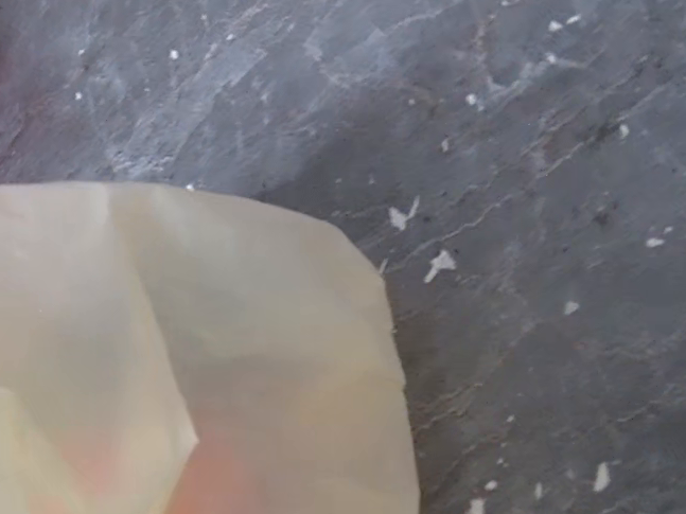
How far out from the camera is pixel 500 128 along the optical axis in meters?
0.231

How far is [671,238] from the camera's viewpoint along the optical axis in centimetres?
18.7

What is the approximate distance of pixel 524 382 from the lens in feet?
0.653

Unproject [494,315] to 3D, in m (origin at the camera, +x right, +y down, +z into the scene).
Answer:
(0.046, 0.017, 0.211)

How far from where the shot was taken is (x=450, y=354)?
216 mm

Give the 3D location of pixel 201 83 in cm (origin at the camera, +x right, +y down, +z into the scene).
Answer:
(-6.1, -6.8, 33.5)

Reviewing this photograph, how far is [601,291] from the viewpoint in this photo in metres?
0.194

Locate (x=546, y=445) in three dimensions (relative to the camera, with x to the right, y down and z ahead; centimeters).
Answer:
(5.7, 5.0, 18.9)

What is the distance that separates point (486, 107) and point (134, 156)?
0.182 metres

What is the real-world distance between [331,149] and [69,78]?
198 mm

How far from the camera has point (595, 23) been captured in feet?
0.729

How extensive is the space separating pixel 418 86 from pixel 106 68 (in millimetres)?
196

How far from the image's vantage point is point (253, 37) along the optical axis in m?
0.321

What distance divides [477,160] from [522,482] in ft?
0.319

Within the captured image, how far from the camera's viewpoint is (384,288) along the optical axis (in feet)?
0.781

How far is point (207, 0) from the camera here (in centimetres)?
34.9
